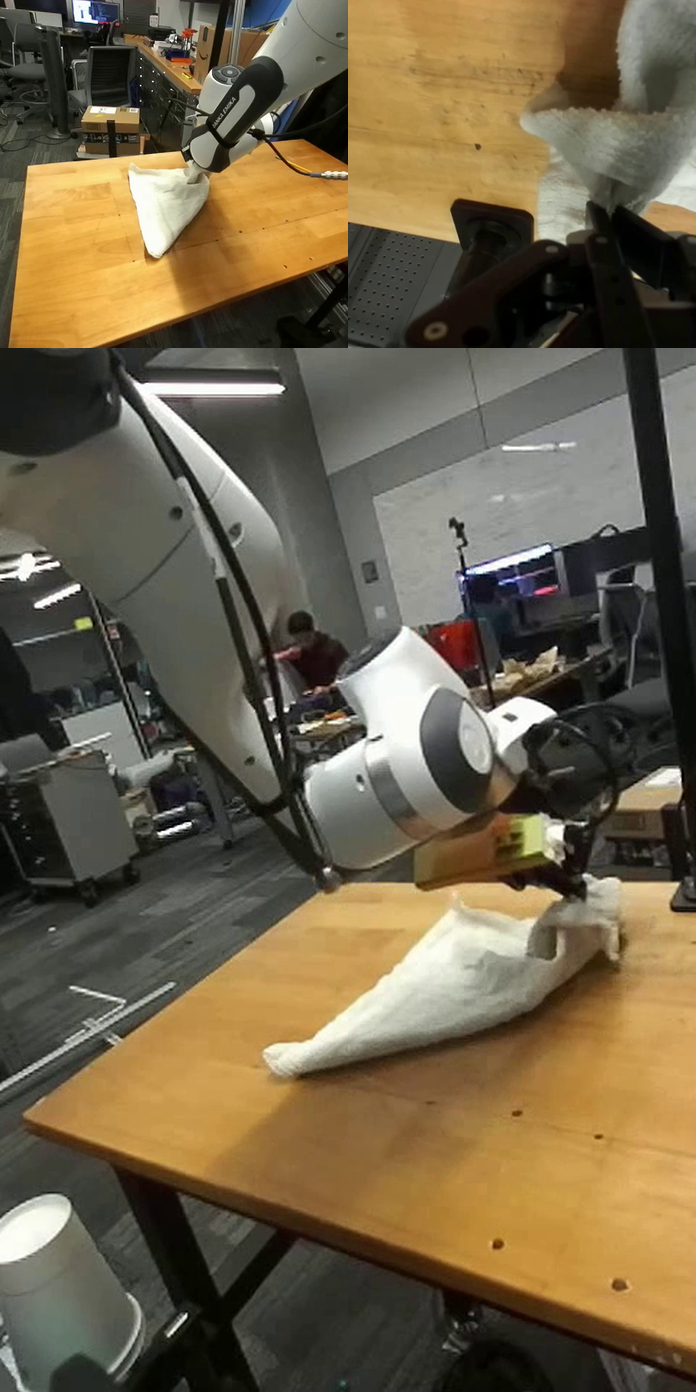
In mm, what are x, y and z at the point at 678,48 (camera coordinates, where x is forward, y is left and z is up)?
(163, -73, 59)

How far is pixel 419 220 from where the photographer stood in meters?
0.374

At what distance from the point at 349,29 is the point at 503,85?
9.6 cm

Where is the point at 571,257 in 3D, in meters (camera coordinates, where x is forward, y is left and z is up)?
(0.119, -0.017, -0.028)

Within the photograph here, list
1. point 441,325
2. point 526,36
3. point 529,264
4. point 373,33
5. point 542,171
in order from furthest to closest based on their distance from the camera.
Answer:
point 542,171
point 373,33
point 526,36
point 529,264
point 441,325

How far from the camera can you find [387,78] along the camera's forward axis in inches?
9.48

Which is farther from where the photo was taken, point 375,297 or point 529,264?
point 375,297

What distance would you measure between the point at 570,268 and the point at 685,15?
12.3cm

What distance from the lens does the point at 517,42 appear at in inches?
7.67

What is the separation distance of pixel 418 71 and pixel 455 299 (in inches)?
6.77

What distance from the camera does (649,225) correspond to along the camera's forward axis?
0.450ft

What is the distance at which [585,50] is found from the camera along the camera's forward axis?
188mm

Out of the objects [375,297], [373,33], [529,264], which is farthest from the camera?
[375,297]

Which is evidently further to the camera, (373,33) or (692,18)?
(373,33)

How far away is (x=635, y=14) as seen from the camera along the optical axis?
0.151 metres

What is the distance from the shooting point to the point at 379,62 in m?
0.233

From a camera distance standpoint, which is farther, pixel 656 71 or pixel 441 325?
pixel 656 71

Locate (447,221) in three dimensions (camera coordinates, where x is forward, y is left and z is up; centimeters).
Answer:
(36.3, 7.4, -4.9)

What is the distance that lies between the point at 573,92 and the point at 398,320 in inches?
38.63

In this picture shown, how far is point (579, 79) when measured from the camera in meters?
0.202

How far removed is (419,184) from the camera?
0.325m

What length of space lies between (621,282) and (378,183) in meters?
0.295

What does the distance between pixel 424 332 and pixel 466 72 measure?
6.60 inches
